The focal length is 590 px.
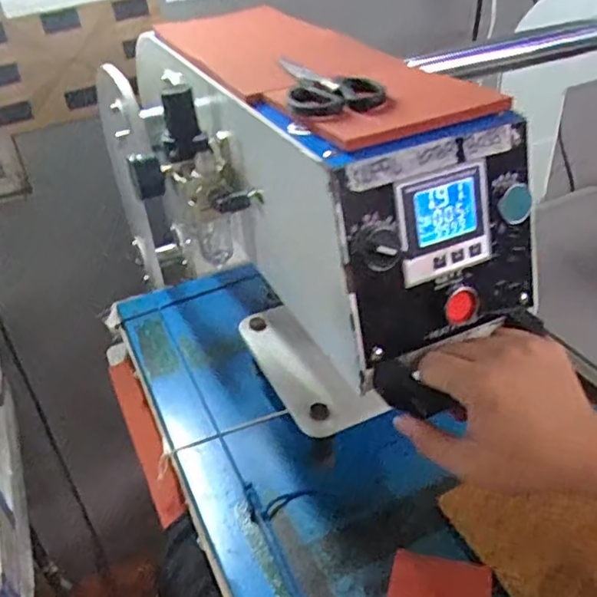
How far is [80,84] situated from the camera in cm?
89.5

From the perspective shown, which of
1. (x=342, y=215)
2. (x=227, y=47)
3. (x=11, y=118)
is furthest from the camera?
(x=11, y=118)

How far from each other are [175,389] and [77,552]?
90.7 centimetres

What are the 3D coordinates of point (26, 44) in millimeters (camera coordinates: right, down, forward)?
(-392, -366, 852)

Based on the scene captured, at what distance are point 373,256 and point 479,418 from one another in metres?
0.12

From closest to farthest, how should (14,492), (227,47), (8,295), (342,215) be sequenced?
(342,215), (227,47), (14,492), (8,295)

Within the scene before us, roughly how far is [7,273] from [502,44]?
2.853 feet

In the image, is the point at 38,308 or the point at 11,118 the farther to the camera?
the point at 38,308

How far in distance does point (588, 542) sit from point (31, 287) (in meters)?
0.93

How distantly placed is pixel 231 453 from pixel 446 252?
318 millimetres

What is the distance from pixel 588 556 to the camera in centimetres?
45.8

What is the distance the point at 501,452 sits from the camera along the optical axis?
1.177 feet

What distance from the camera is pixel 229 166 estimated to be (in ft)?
1.78

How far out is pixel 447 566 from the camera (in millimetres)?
477

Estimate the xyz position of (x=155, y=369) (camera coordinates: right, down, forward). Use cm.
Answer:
(-17.3, 8.6, 71.6)

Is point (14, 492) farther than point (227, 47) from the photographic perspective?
Yes

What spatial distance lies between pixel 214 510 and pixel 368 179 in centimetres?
34.3

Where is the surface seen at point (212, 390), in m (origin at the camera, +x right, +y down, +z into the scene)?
(-0.097, 0.104, 0.667)

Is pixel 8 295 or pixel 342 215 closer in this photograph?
pixel 342 215

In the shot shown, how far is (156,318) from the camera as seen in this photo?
2.591ft

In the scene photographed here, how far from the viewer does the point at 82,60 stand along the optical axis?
34.80 inches

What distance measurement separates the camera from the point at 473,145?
1.286 ft

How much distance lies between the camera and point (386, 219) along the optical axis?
376 mm
